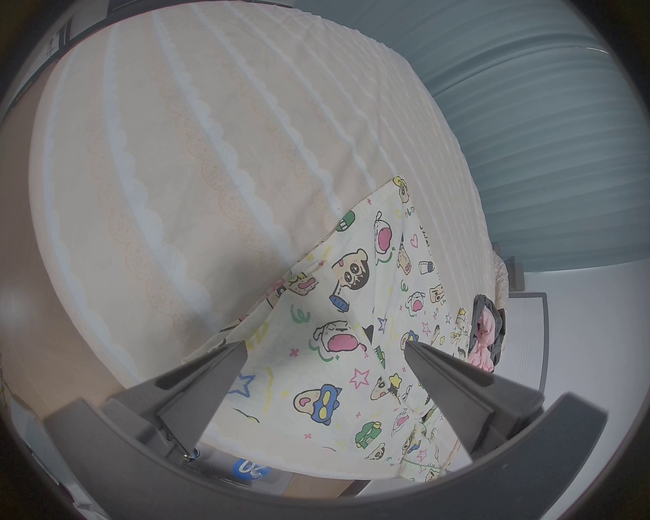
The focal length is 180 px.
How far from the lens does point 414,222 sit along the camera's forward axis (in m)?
0.264

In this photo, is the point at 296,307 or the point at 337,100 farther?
the point at 337,100

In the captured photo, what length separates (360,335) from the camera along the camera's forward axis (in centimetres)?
16.2

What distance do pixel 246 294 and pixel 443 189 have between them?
0.530 meters

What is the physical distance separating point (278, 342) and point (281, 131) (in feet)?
0.636

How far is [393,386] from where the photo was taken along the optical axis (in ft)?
0.605

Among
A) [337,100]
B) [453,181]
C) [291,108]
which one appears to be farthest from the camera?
[453,181]

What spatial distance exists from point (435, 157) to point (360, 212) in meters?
0.429

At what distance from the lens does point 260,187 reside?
0.137 meters

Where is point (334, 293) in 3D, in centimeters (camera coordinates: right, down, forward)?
(0.9, 2.9, 15.0)

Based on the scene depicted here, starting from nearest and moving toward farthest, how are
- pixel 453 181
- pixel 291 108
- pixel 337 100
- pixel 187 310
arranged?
1. pixel 187 310
2. pixel 291 108
3. pixel 337 100
4. pixel 453 181

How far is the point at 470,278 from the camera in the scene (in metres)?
0.484

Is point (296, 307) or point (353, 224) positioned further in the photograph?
point (353, 224)

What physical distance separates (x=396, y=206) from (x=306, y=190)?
5.40 inches

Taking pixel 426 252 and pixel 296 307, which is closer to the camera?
pixel 296 307

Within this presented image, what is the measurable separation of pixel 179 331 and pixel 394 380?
257mm

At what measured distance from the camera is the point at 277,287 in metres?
0.136

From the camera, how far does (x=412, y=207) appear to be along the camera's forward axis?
0.857 ft

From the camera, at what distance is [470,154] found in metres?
0.933

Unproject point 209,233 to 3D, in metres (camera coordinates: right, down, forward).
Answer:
(-0.082, -0.019, 0.112)

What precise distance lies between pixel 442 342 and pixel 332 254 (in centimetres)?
33.8

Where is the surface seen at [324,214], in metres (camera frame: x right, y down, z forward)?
(0.001, -0.045, 0.172)

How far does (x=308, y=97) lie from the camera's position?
6.94 inches
